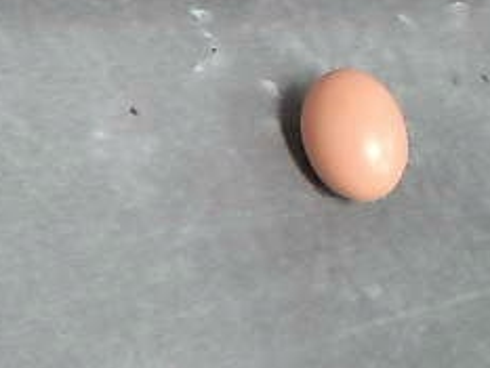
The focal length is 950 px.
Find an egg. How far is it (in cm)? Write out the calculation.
Position in the image: (354, 133)
Opposite edges: (354, 70), (354, 200)
Apparent span = 200 − 70 = 130 px
True span ≈ 5.6 cm
Distance = focal length × true span ÷ apparent span = 950 × 5.6 ÷ 130 = 40.9 cm
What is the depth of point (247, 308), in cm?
36.3
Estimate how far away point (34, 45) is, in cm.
36.7
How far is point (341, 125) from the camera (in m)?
0.40
